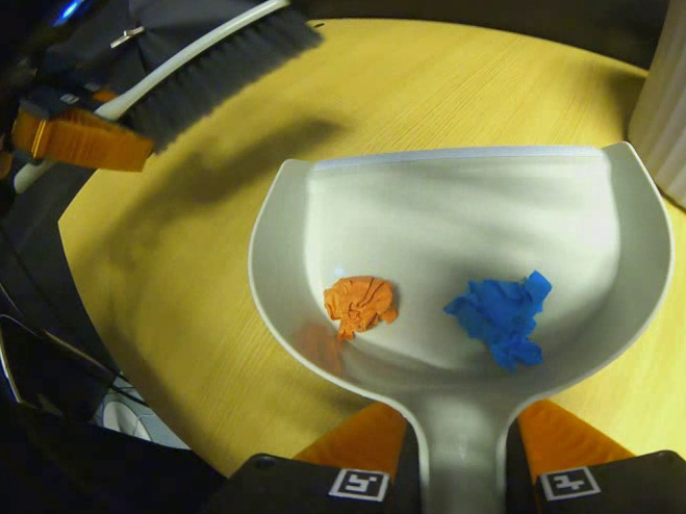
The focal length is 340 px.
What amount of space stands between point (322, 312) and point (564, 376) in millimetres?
124

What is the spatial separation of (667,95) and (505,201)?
15.0cm

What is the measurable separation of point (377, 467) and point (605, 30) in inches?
22.78

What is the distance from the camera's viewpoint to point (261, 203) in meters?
0.293

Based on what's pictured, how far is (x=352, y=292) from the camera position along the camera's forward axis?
0.174 metres

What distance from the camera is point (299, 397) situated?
0.196 metres

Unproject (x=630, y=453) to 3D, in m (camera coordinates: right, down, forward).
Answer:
(0.075, 0.070, 0.053)

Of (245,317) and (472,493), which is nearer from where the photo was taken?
(472,493)

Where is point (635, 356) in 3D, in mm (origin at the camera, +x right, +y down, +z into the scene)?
(163, 72, 130)

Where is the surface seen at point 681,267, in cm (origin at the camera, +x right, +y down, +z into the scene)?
(22.5, 1.2, 13.8)

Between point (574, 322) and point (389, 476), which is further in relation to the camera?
point (574, 322)

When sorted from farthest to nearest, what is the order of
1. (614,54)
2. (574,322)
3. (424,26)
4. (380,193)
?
(424,26)
(614,54)
(380,193)
(574,322)

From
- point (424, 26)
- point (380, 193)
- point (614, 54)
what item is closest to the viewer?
point (380, 193)

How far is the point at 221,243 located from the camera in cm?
28.4

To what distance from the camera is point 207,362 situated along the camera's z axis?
231mm

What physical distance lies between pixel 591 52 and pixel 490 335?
50.3 centimetres

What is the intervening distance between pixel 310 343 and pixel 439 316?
0.209 ft

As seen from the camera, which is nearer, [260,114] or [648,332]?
[648,332]

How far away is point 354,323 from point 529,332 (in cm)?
8.6

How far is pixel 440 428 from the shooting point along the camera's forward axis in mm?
98

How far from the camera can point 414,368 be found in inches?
5.70

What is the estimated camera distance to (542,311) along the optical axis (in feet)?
0.433

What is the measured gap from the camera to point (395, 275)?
17.0cm
